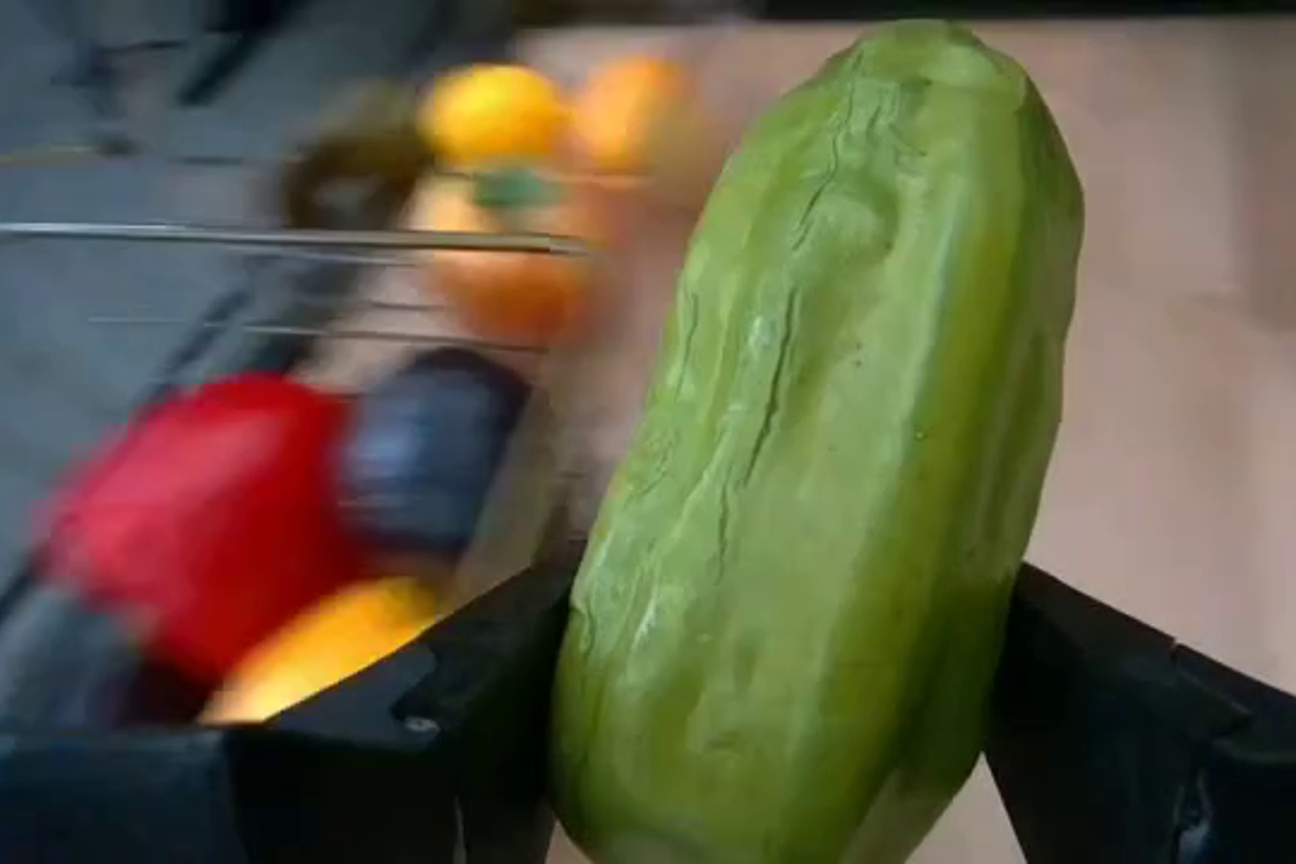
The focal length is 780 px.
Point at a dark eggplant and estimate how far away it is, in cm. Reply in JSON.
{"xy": [433, 421], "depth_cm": 19.4}
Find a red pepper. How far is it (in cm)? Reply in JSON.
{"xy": [200, 538], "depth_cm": 20.0}
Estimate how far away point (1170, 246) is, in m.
0.30
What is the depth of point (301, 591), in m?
0.21
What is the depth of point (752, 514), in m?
0.08
